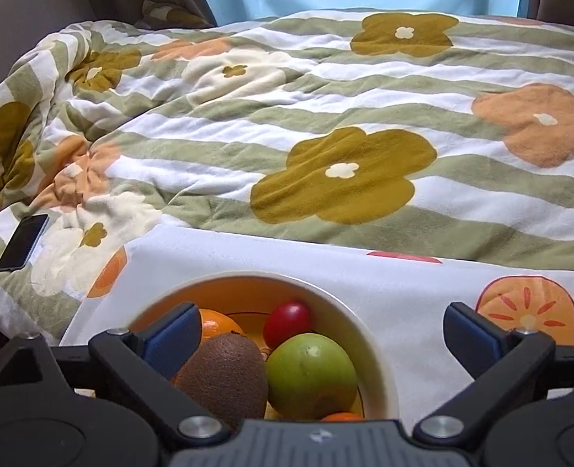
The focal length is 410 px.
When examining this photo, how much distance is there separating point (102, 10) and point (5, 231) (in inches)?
44.82

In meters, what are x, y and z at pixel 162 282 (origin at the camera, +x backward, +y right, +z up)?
(-0.339, -0.106, -0.042)

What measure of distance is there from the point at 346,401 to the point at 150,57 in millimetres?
1113

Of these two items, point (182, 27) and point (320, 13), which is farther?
point (182, 27)

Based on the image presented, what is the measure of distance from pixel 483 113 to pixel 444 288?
1.775 ft

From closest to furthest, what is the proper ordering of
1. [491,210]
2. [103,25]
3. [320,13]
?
[491,210] → [320,13] → [103,25]

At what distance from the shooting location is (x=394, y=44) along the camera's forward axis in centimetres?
92.1

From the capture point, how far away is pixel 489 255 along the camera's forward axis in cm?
50.2

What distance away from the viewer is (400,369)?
0.25m

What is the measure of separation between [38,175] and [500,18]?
1.27m

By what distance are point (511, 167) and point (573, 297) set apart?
15.60 inches

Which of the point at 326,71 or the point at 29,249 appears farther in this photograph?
the point at 326,71

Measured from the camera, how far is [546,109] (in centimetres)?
66.1

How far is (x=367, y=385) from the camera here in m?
0.23

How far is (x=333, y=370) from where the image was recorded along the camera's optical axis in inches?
8.29

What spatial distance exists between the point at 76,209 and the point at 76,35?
1.839 feet

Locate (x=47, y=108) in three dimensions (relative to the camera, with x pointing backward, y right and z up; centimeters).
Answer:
(-84.1, -58.6, 29.0)

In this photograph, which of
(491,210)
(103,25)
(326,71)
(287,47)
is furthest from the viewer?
(103,25)

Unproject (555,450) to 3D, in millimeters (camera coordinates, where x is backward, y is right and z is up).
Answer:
(-45, 39, -33)

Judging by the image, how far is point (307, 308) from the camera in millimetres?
264

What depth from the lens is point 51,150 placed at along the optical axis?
816 millimetres

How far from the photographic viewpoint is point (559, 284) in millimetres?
262

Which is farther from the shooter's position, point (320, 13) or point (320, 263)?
point (320, 13)
